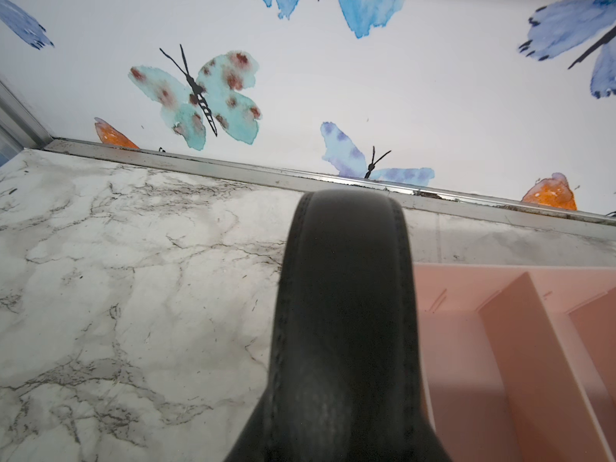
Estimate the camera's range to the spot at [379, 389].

4.7 cm

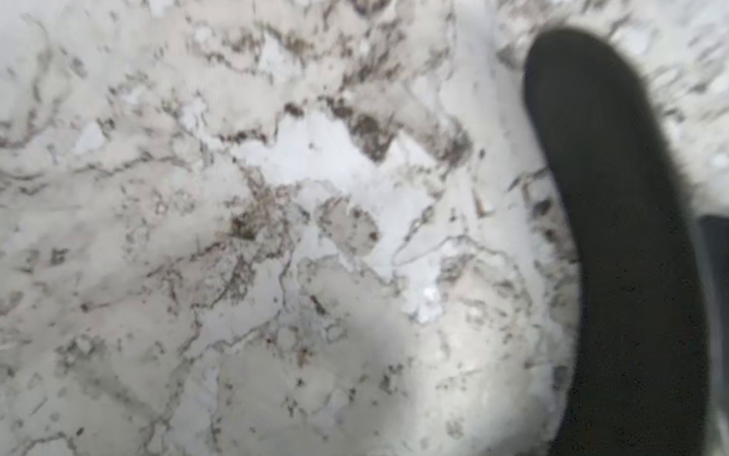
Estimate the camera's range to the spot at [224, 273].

11.6 cm

